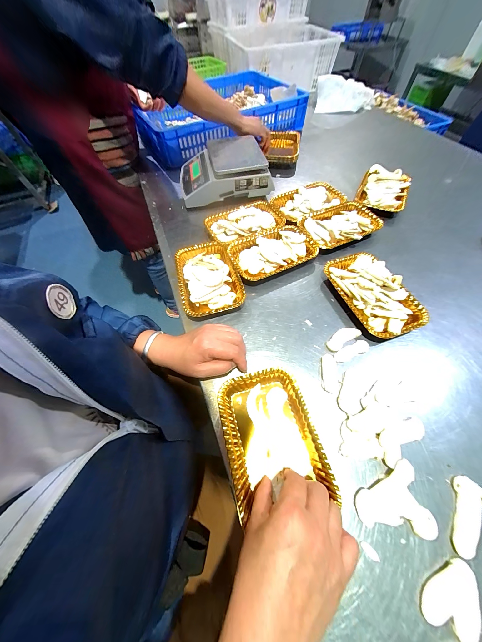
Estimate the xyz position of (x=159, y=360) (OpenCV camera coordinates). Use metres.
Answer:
(-0.127, 0.062, 0.323)

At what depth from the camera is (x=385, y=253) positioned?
49.5 cm

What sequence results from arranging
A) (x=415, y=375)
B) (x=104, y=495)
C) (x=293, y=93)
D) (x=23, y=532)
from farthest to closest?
(x=293, y=93) → (x=415, y=375) → (x=104, y=495) → (x=23, y=532)

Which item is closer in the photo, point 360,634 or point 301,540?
point 301,540

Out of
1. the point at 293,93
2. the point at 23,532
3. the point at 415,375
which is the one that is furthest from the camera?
the point at 293,93

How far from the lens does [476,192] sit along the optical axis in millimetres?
613

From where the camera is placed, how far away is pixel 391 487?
26.0cm

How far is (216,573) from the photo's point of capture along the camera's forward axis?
279 mm

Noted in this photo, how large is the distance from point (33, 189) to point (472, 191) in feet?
9.38

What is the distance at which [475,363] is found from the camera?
0.35 m

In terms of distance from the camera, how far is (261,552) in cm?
17.6

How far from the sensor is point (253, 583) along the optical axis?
0.546ft

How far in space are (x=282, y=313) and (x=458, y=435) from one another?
309mm

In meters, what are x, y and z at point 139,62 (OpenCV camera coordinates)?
(-0.232, -0.594, 0.474)

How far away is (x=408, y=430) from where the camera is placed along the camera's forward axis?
293mm

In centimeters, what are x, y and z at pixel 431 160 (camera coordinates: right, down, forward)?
(65.1, -55.0, 70.7)

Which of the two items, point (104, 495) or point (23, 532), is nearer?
point (23, 532)

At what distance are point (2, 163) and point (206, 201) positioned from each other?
7.126ft

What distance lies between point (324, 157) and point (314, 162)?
0.04m

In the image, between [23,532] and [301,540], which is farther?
[301,540]

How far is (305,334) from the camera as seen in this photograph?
0.38m

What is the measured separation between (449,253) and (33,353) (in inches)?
28.88

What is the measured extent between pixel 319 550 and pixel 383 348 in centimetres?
29.9
